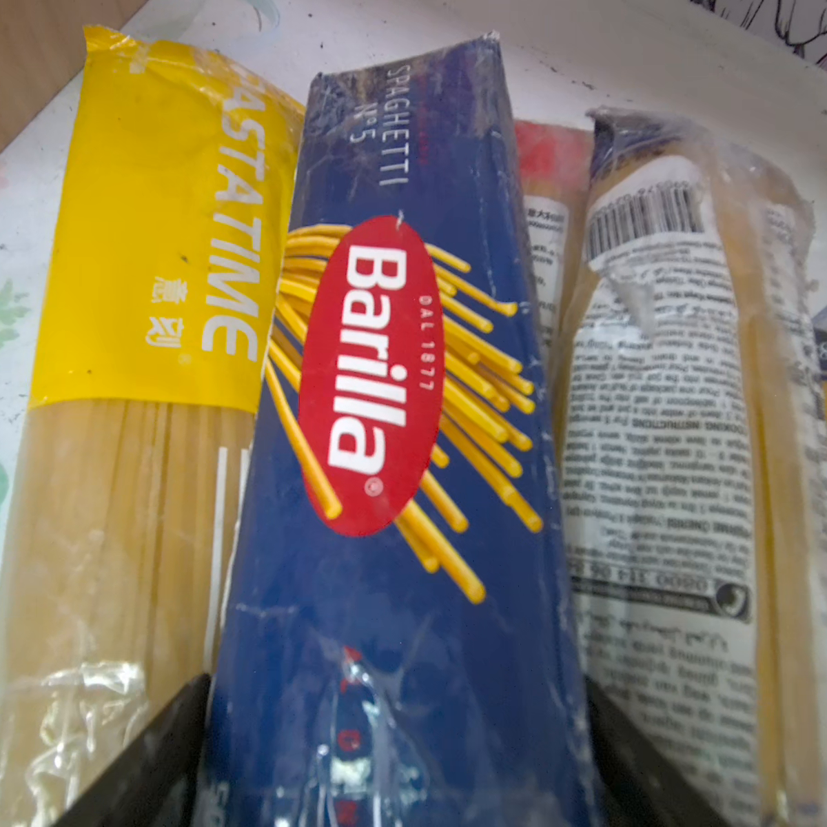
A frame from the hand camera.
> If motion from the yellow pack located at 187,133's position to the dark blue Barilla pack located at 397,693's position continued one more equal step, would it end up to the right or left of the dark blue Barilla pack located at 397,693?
right
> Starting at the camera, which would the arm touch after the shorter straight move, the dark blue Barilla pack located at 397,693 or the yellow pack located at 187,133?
the dark blue Barilla pack
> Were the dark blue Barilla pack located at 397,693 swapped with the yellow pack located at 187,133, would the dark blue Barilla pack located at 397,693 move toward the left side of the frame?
yes
